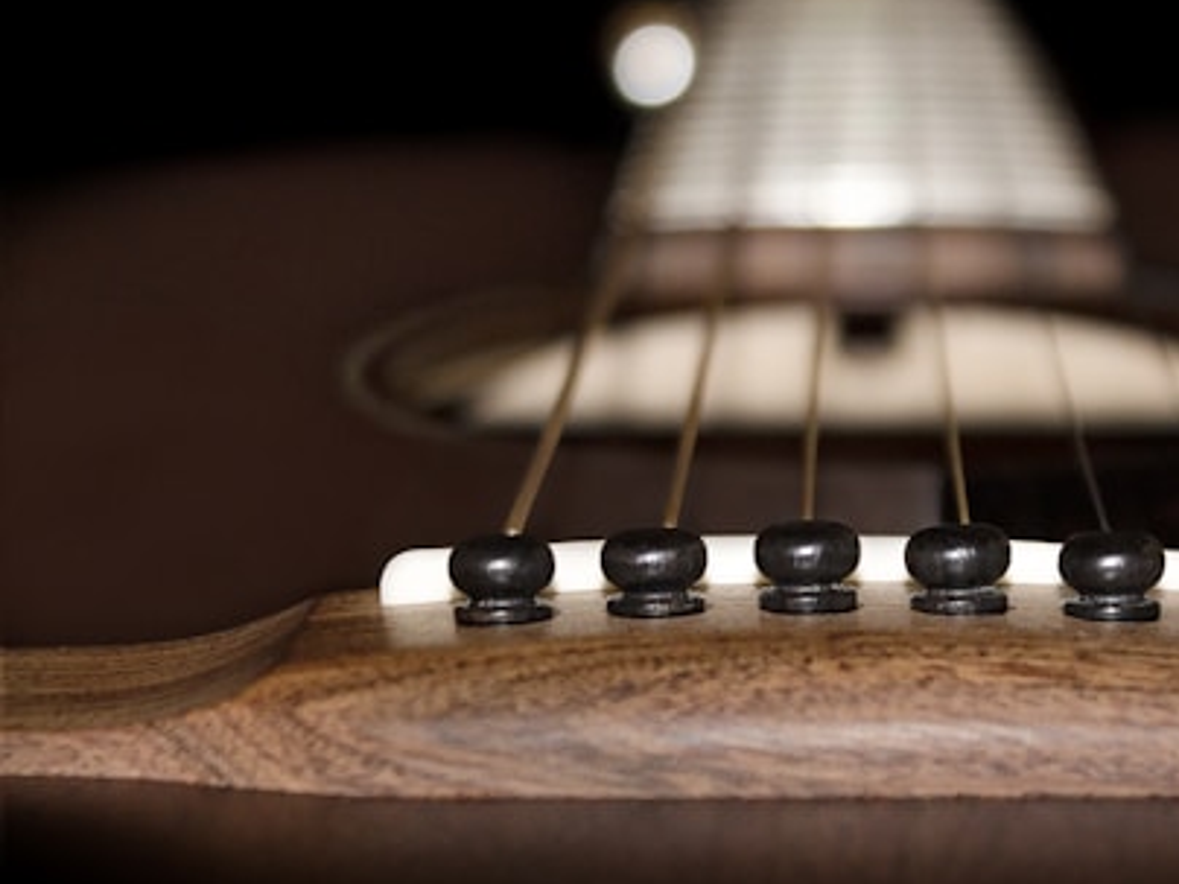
the fretboard z distance from camera = 41 centimeters
